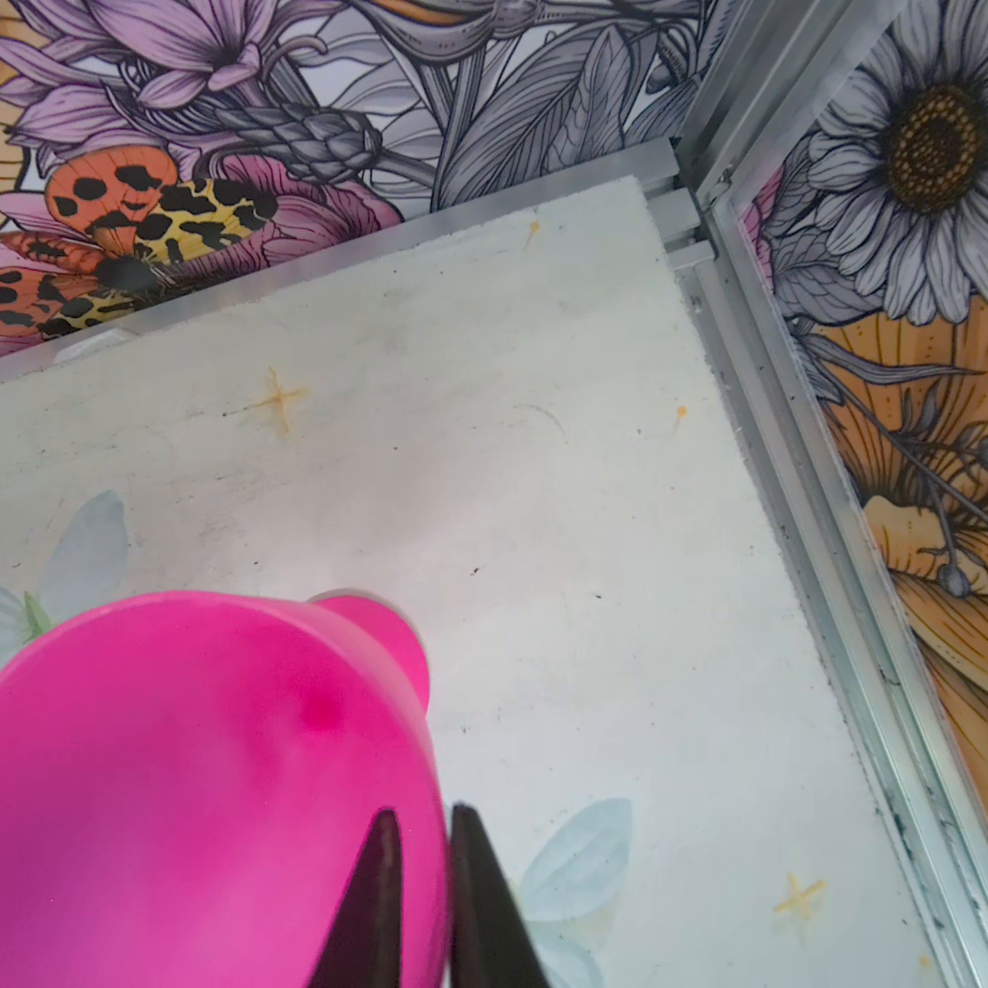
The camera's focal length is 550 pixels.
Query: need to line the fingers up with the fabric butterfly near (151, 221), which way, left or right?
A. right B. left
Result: B. left
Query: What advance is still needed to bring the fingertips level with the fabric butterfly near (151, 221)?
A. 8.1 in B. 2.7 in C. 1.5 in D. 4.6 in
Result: A. 8.1 in
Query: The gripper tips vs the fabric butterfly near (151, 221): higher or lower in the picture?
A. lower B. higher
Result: A. lower
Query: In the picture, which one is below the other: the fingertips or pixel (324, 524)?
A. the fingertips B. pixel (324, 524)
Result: A. the fingertips
